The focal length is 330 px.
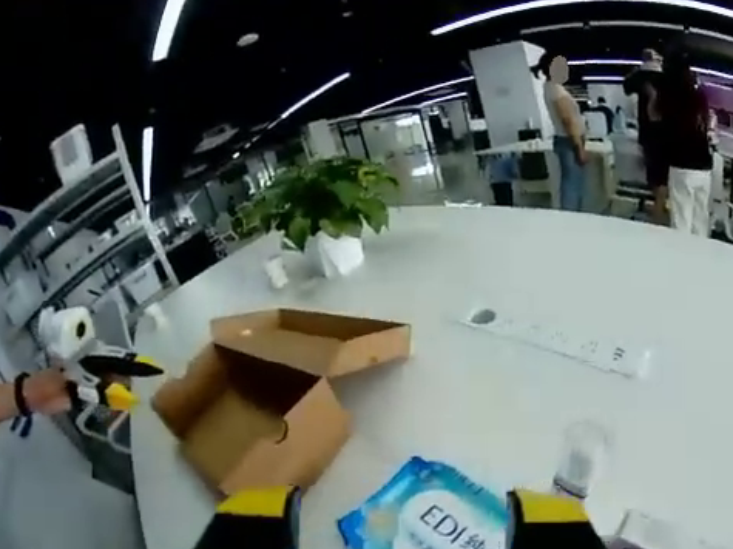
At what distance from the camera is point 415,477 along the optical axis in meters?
0.230

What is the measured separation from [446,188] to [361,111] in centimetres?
213.9

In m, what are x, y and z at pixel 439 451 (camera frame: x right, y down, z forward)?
(0.071, 0.176, 0.285)

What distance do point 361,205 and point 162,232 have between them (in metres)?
5.333

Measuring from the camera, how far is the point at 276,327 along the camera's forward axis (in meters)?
0.606

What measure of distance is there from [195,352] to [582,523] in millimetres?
828

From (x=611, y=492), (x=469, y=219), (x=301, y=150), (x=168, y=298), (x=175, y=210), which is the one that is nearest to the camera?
(x=611, y=492)

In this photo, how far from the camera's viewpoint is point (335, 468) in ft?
0.999

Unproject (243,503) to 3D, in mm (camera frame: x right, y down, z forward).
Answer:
(-44, 72, 81)

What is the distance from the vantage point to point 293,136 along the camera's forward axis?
5551mm

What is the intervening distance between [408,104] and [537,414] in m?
6.117

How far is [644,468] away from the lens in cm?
17.2

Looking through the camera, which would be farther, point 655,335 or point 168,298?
point 168,298

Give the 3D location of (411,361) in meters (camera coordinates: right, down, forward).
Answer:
(0.062, 0.120, 0.433)

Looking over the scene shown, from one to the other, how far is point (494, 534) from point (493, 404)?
0.169m

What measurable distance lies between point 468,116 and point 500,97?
0.796 m

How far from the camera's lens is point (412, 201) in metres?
5.318

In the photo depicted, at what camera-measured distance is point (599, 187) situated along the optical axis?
2478 millimetres

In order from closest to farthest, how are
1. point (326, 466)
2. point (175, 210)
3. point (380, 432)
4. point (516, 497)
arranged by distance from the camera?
point (516, 497) < point (326, 466) < point (380, 432) < point (175, 210)

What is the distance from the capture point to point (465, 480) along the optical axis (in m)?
0.211

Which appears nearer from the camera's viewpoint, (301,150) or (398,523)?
(398,523)

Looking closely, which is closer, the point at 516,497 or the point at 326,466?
the point at 516,497

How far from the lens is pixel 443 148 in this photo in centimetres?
557.9
